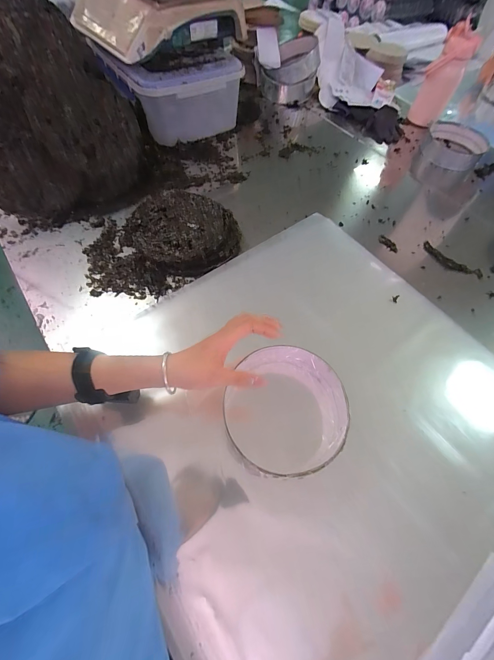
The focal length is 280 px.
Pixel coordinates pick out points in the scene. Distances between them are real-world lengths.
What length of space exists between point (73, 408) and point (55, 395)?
0.11m

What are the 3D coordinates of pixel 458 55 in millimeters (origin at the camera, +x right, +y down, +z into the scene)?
(586, -761, 743)

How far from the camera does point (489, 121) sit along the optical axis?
1.04 meters

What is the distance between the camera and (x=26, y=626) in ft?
0.53

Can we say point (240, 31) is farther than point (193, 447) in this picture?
Yes

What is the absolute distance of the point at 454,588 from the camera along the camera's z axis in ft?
1.07

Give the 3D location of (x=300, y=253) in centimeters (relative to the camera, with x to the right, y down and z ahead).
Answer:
(11.2, -16.1, 57.6)

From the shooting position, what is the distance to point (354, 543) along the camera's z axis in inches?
13.88

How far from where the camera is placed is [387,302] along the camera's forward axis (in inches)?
21.17

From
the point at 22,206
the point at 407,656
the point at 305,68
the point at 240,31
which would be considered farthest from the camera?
the point at 305,68

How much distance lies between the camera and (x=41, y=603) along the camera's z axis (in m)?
0.17

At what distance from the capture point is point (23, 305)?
50.94 inches

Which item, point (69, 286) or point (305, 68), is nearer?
point (69, 286)

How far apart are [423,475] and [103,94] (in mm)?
917

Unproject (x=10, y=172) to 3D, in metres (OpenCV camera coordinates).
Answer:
(-0.480, -0.319, 0.563)

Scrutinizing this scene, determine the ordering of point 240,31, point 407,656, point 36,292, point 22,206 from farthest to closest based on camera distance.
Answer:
point 240,31 → point 22,206 → point 36,292 → point 407,656

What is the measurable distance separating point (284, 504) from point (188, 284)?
1.305ft

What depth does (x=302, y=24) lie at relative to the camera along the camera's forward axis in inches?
36.11

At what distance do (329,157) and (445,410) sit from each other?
0.71 metres

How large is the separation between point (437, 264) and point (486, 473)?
0.42 m

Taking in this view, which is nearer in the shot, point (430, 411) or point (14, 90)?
point (430, 411)

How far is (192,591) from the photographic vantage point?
0.34 meters

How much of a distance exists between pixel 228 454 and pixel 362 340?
31.0 centimetres
